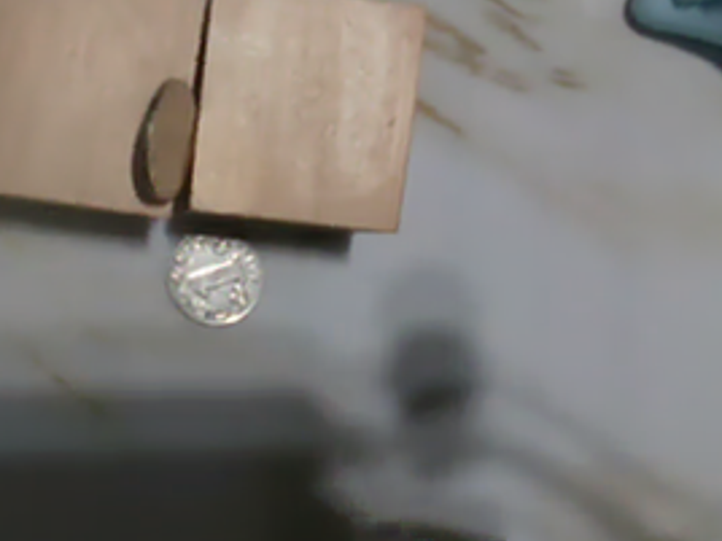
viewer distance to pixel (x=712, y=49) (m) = 0.34
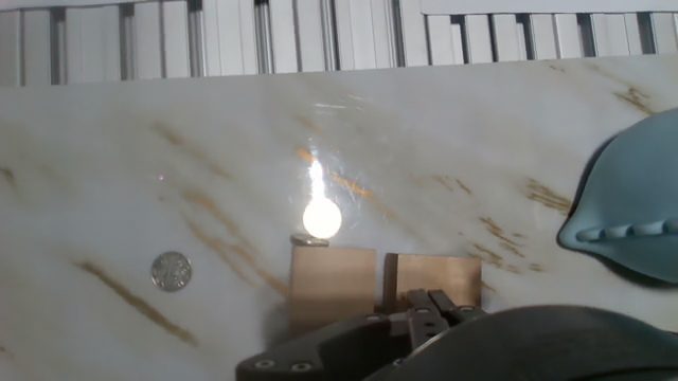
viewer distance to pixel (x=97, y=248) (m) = 0.30
